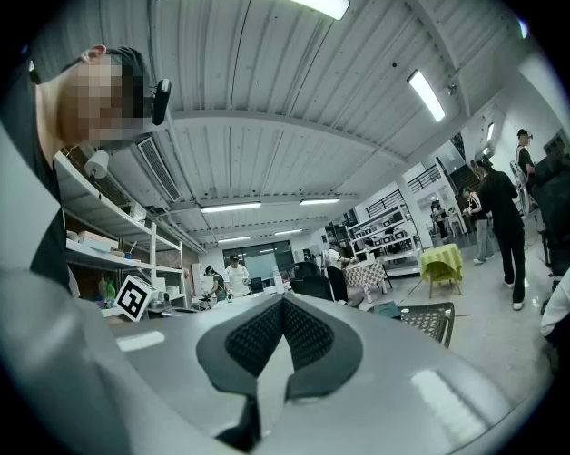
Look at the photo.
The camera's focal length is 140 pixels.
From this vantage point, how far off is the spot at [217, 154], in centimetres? I'd say 176.8 centimetres.
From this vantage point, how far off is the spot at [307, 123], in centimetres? I'd say 153.4 centimetres.
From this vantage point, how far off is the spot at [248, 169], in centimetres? I'd say 225.6 centimetres.
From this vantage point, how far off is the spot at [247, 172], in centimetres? I'd say 233.7 centimetres.
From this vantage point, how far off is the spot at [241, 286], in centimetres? I'd say 244.2 centimetres.
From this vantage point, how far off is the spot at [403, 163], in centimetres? I'd say 261.7 centimetres.
